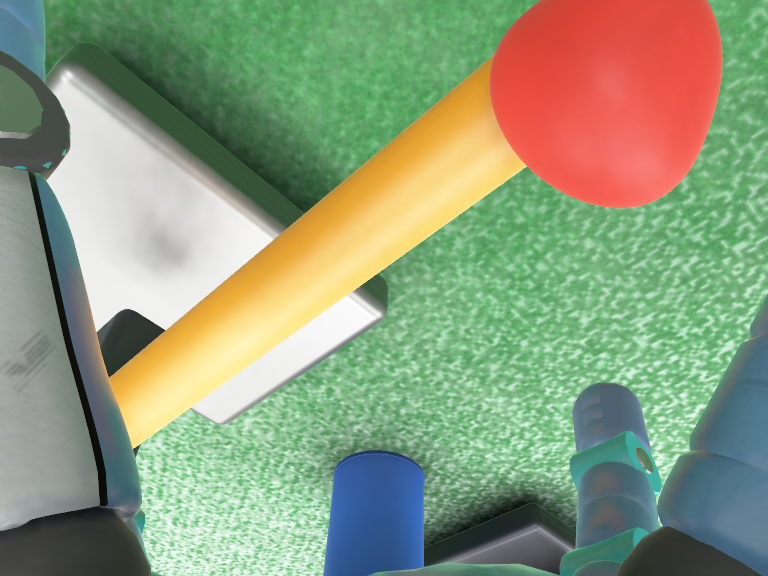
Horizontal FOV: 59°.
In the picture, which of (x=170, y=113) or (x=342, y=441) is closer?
(x=170, y=113)

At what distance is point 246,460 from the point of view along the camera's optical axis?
49.1 cm

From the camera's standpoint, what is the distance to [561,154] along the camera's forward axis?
0.124 metres

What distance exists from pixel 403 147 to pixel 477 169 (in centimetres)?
2.0

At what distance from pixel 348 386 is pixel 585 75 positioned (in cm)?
33.7

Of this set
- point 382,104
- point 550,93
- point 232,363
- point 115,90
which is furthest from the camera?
point 382,104

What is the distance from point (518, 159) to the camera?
15.8 centimetres

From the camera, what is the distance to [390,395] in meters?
0.435

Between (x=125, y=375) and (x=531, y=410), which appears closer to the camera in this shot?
(x=125, y=375)

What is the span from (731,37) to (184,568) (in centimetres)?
58.4

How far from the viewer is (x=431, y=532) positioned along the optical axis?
1.795ft

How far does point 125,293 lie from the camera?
324 mm

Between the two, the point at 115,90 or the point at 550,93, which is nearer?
the point at 550,93

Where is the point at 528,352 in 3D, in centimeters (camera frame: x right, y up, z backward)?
(8.7, -3.9, -40.4)

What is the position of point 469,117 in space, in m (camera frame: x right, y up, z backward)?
(0.020, 0.039, -0.154)

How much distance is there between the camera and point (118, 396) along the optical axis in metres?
0.228

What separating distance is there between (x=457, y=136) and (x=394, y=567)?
0.332m

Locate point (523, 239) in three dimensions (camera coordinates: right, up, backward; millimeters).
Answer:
(72, 25, -348)

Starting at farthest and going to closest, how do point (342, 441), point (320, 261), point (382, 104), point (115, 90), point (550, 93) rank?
point (342, 441) → point (382, 104) → point (115, 90) → point (320, 261) → point (550, 93)

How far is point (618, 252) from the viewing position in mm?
351

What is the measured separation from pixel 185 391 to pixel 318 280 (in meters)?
0.068

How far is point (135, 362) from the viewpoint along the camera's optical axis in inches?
8.89

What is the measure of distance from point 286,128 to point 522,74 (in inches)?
8.02
